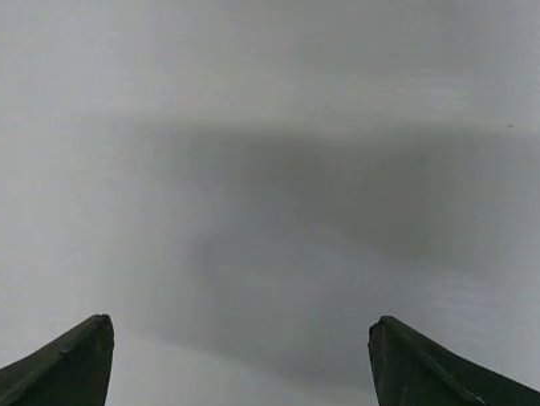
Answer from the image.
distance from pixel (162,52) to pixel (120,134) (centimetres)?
roughly 3.7 cm
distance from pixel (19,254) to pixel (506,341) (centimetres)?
roughly 21.2 cm
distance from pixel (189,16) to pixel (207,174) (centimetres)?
roughly 5.4 cm
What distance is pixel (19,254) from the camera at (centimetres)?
roughly 24.4 cm
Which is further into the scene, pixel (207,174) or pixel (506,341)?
pixel (207,174)
